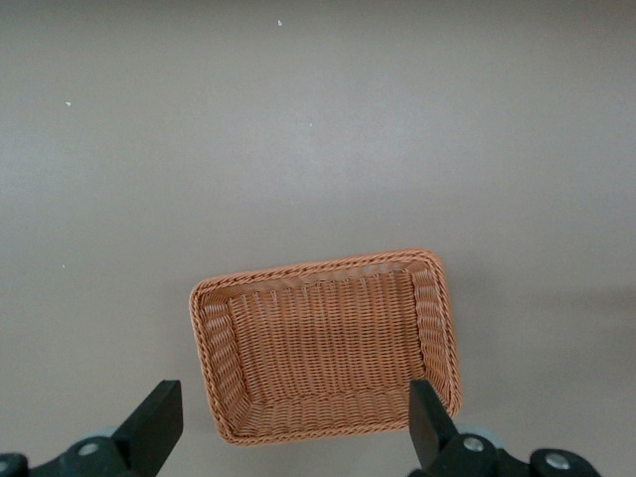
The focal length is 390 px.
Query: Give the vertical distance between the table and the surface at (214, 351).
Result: 4.8cm.
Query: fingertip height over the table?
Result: 40.1cm.
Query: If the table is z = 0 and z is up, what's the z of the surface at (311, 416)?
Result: 3.9cm.
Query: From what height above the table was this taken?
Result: 55.7cm.
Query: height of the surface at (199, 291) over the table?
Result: 6.2cm.
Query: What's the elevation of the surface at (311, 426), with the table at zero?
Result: 5.5cm.
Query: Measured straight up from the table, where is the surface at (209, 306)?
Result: 4.0cm.
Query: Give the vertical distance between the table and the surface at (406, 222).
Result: 0.0cm.
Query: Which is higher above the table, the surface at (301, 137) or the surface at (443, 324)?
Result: The surface at (443, 324).
